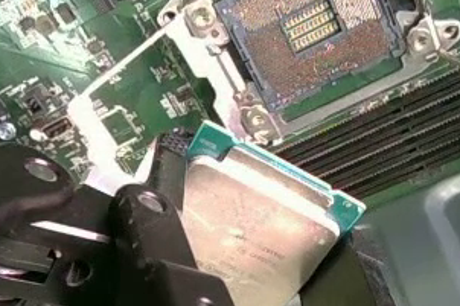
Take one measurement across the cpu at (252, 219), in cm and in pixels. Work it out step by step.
Real span ≈ 4.2 cm
Opposite edges: (187, 164), (313, 271)
Span in the image = √((313 − 187)² + (271 − 164)²) = 165 px
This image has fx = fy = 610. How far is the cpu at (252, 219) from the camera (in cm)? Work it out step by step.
Distance = focal length × real span / span in the image = 610 × 4.2 / 165 = 15.5 cm
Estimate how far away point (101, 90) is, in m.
0.251
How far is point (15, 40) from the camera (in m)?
0.240
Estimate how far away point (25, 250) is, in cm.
10.8
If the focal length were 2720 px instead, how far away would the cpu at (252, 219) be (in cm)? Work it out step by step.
Distance = focal length × real span / span in the image = 2720 × 4.2 / 165 = 69.2 cm
